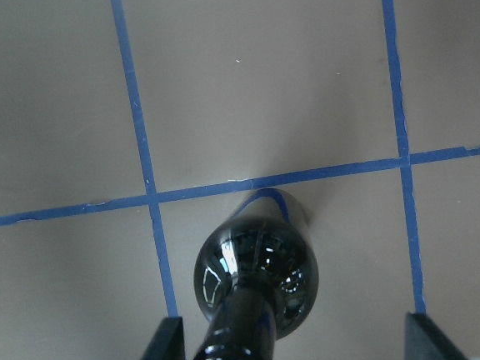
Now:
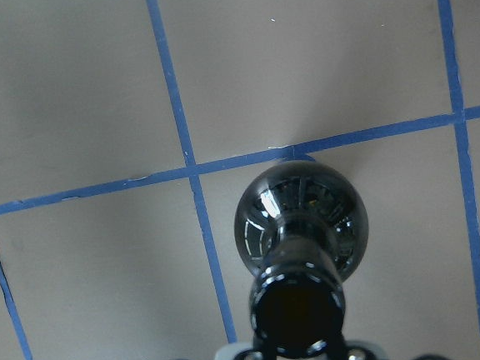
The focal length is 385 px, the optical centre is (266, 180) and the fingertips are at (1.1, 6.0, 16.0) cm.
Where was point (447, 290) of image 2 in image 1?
[392, 323]
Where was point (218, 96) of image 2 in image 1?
[182, 128]
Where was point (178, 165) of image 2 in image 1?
[139, 192]
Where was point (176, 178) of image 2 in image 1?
[136, 205]
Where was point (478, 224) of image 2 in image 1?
[420, 261]
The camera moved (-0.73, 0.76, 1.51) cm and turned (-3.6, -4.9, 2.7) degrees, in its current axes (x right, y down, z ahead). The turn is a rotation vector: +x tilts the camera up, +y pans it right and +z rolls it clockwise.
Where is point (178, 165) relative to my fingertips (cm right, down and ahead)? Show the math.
Match in image 1: (139, 192)
Lens distortion: small
Without the rotation = (139, 192) rotated by (3.6, 4.9, -2.7) degrees = (175, 173)
Disparity in y = 173 - 165 = 8 px, too small to triangulate
Estimated depth: about 36.8 cm
Right of the camera = (x - centre x) * depth / focal length = (178 - 266) * 36.8 / 385 = -8.4 cm
Down from the camera = (y - centre y) * depth / focal length = (165 - 180) * 36.8 / 385 = -1.4 cm
Offset = (right, down, depth) - fingertips = (-8.4, -1.4, 36.8) - (1.1, 6.0, 16.0) = (-9.5, -7.4, 20.8) cm
If I closed now, would that point be between the fingertips? no
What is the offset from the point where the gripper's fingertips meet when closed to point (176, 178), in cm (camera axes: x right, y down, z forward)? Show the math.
Match in image 1: (136, 205)
Lens distortion: small
Without the rotation = (136, 205) rotated by (3.6, 4.9, -2.7) degrees = (173, 186)
Disparity in y = 186 - 178 = 8 px, too small to triangulate
Estimated depth: about 37.1 cm
Right of the camera = (x - centre x) * depth / focal length = (176 - 266) * 37.1 / 385 = -8.7 cm
Down from the camera = (y - centre y) * depth / focal length = (178 - 180) * 37.1 / 385 = -0.2 cm
Offset = (right, down, depth) - fingertips = (-8.7, -0.2, 37.1) - (1.1, 6.0, 16.0) = (-9.8, -6.2, 21.1) cm
If I closed now, would that point be between the fingertips? no
